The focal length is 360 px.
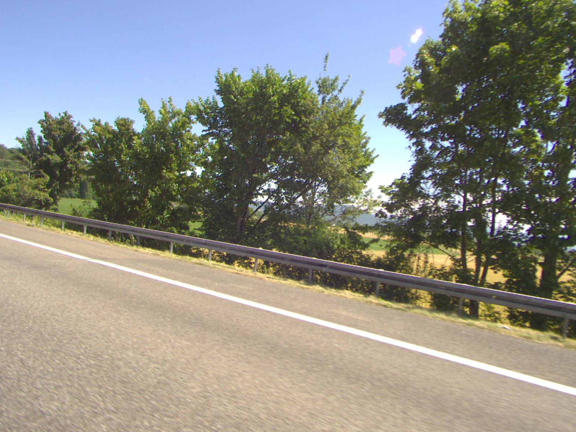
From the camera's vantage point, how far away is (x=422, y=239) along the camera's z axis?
40.4 feet

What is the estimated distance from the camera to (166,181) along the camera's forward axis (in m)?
23.2

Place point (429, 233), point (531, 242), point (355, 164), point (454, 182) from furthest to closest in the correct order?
point (355, 164) → point (454, 182) → point (429, 233) → point (531, 242)

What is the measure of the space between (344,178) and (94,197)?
15775 mm

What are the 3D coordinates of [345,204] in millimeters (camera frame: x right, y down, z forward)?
(2339, -440, 14670)

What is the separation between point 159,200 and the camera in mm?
20302

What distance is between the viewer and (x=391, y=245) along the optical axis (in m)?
13.7

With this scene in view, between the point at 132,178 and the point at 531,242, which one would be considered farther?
the point at 132,178

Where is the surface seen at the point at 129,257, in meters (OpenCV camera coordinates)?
(-5.20, 1.30, 11.77)

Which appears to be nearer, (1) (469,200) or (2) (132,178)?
(1) (469,200)

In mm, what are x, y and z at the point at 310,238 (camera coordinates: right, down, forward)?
(878, 833, 14104)

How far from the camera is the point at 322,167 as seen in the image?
51.7ft

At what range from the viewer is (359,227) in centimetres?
1393

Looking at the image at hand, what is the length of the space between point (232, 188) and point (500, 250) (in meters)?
10.6

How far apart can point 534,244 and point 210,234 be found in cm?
1244

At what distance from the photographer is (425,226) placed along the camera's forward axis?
11.8 m

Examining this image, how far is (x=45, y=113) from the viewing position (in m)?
29.6

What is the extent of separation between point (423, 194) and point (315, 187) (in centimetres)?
531

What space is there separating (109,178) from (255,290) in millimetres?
16305

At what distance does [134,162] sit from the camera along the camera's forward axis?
19.7m

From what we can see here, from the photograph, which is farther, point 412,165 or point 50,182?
point 50,182

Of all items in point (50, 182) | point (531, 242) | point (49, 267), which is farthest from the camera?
point (50, 182)

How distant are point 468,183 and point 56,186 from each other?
29.7m
